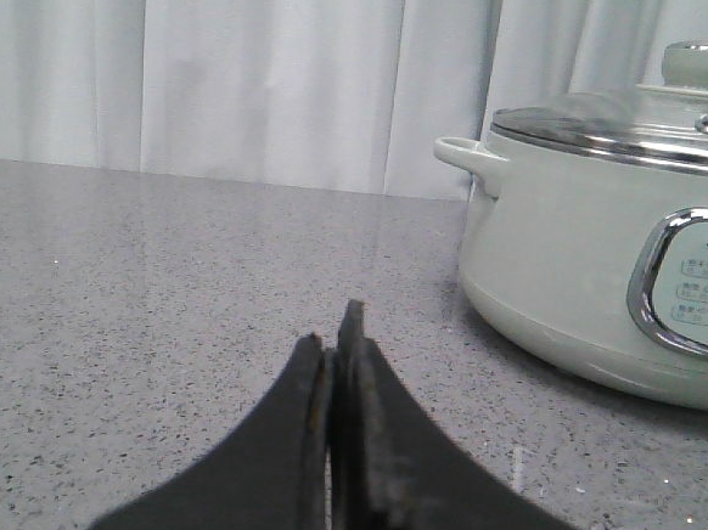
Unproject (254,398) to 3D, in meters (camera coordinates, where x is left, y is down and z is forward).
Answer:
(0.050, 0.068, 0.306)

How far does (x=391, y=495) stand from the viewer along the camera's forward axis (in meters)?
0.07

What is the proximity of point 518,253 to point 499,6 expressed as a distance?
1.601 ft

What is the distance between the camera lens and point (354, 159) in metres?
0.77

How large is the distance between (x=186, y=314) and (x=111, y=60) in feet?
1.53

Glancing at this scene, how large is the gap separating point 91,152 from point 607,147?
656mm

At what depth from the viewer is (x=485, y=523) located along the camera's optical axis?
2.41 inches

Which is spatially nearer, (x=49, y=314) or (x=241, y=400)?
(x=241, y=400)

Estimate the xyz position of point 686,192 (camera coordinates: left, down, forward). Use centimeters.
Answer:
(-15.5, -3.4, 28.3)

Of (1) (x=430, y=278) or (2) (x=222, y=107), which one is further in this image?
(2) (x=222, y=107)

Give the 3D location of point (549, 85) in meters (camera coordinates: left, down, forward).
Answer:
(-0.243, -0.224, 0.745)

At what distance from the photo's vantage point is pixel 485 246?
0.37 m

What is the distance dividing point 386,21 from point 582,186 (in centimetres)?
47.6

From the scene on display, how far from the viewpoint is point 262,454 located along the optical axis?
0.07 meters

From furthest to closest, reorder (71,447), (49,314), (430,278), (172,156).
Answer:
(172,156) → (430,278) → (49,314) → (71,447)

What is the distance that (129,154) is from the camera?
0.76m

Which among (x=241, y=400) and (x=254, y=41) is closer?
(x=241, y=400)

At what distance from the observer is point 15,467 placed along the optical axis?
24.2 centimetres

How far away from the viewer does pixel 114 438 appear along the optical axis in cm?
26.6

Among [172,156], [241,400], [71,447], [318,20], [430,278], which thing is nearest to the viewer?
[71,447]

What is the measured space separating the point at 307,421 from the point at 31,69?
78.3 centimetres

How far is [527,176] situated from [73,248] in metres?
0.36

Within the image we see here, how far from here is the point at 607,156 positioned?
0.30 metres
